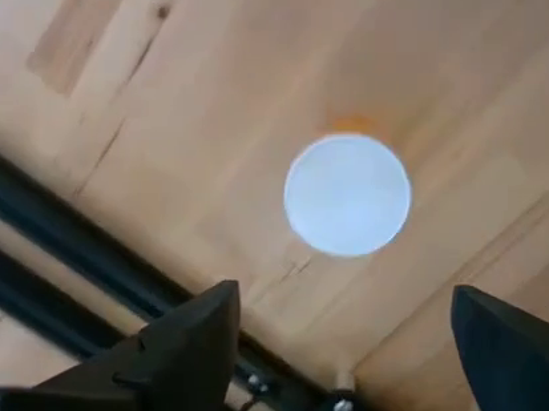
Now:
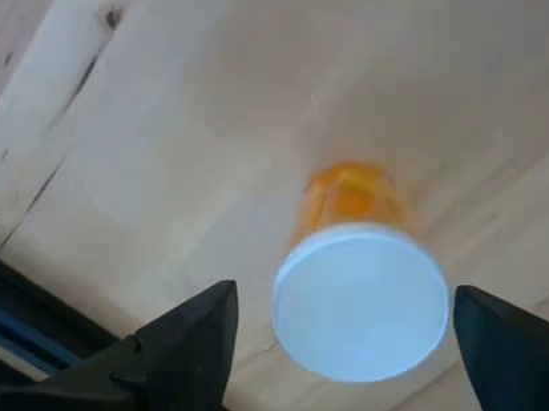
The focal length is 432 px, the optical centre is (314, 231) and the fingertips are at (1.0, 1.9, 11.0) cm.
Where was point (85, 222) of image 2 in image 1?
[140, 173]
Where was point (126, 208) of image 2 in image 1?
[171, 160]
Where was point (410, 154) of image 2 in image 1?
[389, 105]
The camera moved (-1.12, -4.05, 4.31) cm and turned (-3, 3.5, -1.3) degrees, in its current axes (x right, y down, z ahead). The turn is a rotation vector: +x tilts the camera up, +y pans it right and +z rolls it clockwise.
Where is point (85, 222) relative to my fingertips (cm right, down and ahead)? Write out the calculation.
Same point in image 1: (140, 173)
Lens distortion: small
Without the rotation = (140, 173) rotated by (3, -3.5, 1.3) degrees = (108, 143)
Parallax in y = 143 - 222 = -79 px
Pixels from centre = 143 - 231 = -88 px
Depth = (focal length · move down - pixels from centre · move ahead) / parallax = (432 · (-4.05) - (-88) · 4.31) / (-79) = (-1749.6 - (-379.28)) / (-79) = -1370.32 / (-79) = 17.3 cm
Right of the camera = (x - centre x) · depth / focal length = (85 - 314) · 17.3 / 432 = -9.2 cm
Down from the camera = (y - centre y) · depth / focal length = (222 - 231) · 17.3 / 432 = -0.4 cm
From the fingertips = (right, down, depth) - fingertips = (-9.2, -0.4, 17.3) - (1.0, 1.9, 11.0) = (-10.2, -2.3, 6.3) cm
Between the fingers? no
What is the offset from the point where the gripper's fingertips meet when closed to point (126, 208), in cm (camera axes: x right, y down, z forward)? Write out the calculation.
Same point in image 1: (171, 160)
Lens distortion: small
Without the rotation = (171, 160) rotated by (3, -3.5, 1.3) degrees = (141, 131)
Parallax in y = 131 - 208 = -77 px
Pixels from centre = 131 - 231 = -100 px
Depth = (focal length · move down - pixels from centre · move ahead) / parallax = (432 · (-4.05) - (-100) · 4.31) / (-77) = (-1749.6 - (-431)) / (-77) = -1318.6 / (-77) = 17.1 cm
Right of the camera = (x - centre x) · depth / focal length = (126 - 314) · 17.1 / 432 = -7.4 cm
Down from the camera = (y - centre y) · depth / focal length = (208 - 231) · 17.1 / 432 = -0.9 cm
From the fingertips = (right, down, depth) - fingertips = (-7.4, -0.9, 17.1) - (1.0, 1.9, 11.0) = (-8.4, -2.8, 6.1) cm
Between the fingers? no
